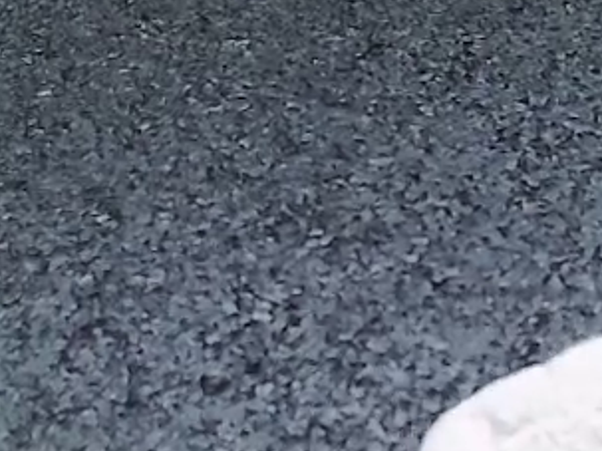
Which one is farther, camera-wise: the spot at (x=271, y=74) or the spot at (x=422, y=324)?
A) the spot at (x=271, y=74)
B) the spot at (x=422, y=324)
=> A
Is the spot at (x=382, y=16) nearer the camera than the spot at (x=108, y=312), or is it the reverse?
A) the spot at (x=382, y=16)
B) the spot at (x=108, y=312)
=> B
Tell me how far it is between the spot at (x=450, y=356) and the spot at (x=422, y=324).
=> 0.6 cm.
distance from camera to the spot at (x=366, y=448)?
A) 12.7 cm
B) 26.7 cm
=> A
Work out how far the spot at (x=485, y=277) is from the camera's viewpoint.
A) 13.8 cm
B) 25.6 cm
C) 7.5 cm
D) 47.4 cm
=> A
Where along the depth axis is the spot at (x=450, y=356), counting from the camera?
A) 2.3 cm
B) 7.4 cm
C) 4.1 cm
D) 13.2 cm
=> D
